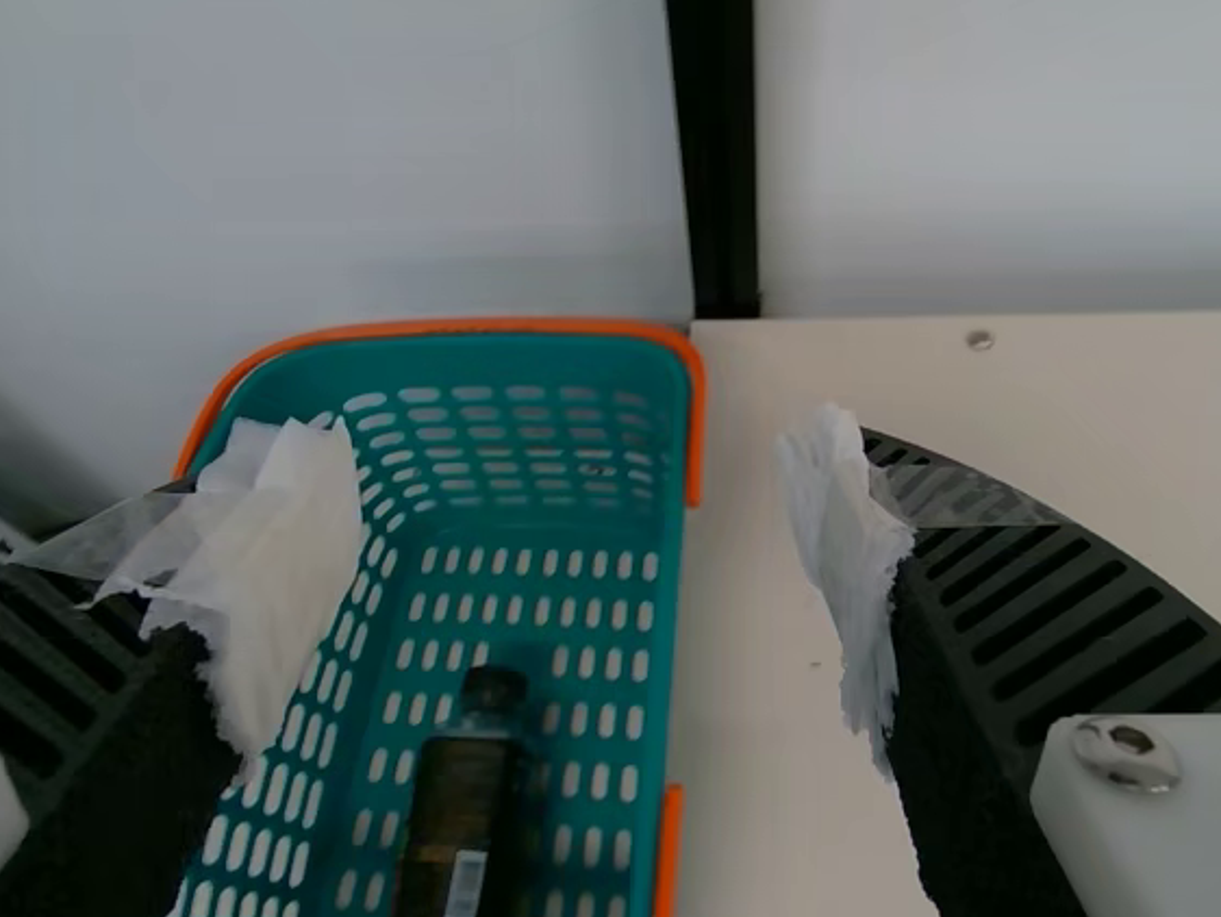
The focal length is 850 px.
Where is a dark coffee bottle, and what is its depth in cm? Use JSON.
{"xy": [444, 822], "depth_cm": 45.6}
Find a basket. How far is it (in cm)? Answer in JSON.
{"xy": [668, 605], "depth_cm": 36.2}
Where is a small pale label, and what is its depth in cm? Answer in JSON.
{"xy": [466, 887], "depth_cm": 43.6}
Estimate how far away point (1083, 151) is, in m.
0.466
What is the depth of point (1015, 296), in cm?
54.9
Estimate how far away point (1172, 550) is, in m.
0.416
